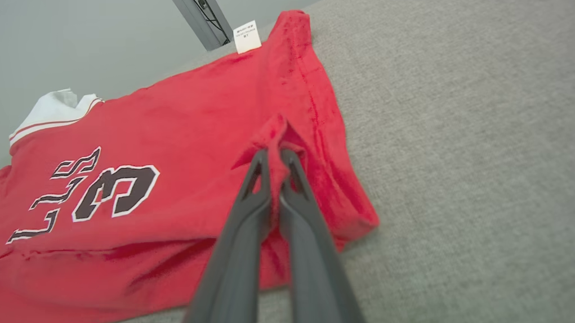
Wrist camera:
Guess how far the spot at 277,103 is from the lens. 7.3 inches
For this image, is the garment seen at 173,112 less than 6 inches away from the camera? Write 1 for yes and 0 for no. 0
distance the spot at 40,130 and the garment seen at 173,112 7.6 inches
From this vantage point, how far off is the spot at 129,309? 5.6 inches
